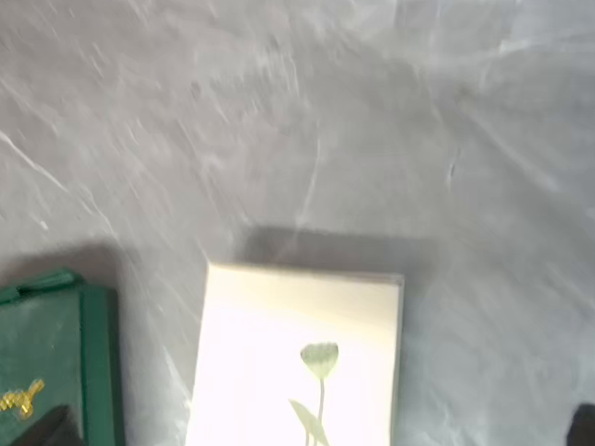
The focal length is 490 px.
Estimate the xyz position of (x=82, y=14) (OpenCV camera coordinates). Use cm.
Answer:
(-13.3, -12.1, 29.8)

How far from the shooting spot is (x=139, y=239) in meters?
0.278

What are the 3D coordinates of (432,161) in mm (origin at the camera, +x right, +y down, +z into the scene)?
(70, -31, 250)

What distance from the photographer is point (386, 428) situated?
214 mm

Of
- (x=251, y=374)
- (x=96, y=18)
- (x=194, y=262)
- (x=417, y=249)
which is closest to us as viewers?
(x=251, y=374)

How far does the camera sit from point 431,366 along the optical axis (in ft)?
0.804

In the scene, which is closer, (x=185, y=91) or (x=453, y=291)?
(x=453, y=291)

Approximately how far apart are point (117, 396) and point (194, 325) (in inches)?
1.88

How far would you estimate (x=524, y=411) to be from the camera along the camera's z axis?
235 millimetres

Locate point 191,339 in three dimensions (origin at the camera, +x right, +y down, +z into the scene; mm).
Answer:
(-55, 54, 269)

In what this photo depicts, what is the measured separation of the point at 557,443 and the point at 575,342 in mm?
42

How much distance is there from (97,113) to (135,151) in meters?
0.034

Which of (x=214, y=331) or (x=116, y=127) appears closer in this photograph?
(x=214, y=331)

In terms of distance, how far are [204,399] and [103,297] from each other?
0.073 metres

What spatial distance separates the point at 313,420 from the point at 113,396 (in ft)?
0.345

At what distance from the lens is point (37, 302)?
244 millimetres

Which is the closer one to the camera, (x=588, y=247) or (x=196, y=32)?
(x=588, y=247)

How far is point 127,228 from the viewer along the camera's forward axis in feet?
0.918

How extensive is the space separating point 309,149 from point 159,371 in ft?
0.436

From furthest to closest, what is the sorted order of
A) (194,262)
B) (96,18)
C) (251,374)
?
(96,18)
(194,262)
(251,374)

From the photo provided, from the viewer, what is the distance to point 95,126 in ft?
0.949

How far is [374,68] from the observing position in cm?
26.0

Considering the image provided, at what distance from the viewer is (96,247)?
0.283 meters
